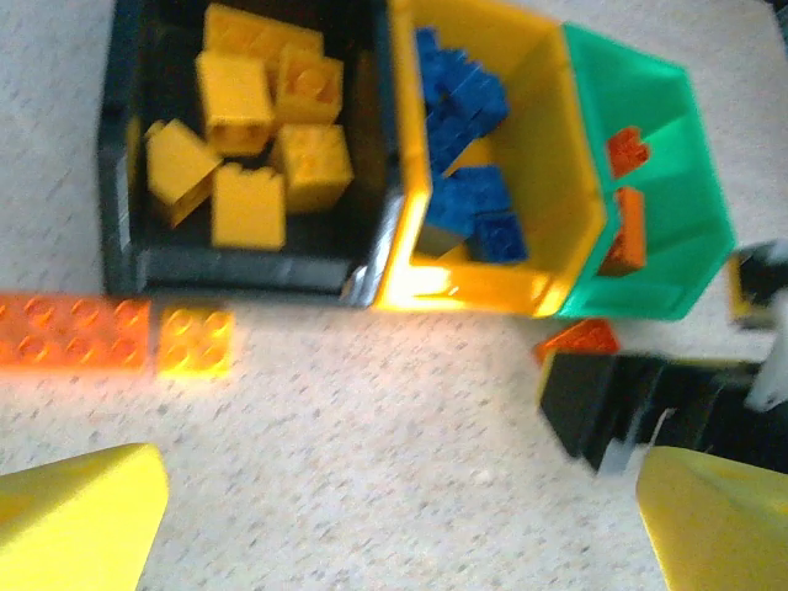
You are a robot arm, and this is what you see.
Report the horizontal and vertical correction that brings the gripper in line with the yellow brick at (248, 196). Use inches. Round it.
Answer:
3 left; 0 up
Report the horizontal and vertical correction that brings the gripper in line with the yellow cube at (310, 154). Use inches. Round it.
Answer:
2 left; 1 up
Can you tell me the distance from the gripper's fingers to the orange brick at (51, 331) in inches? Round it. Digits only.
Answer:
7
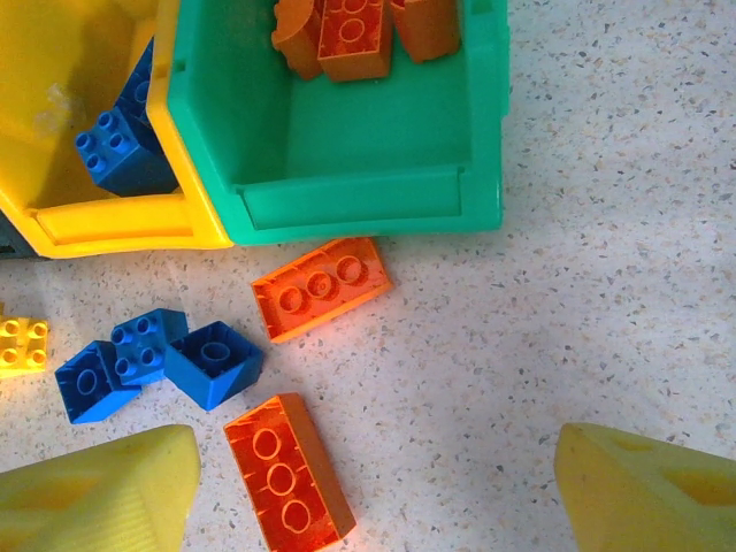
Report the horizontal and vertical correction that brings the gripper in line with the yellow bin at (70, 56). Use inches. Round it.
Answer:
7 left; 3 up
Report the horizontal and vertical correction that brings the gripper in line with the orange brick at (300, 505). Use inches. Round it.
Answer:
1 left; 4 down
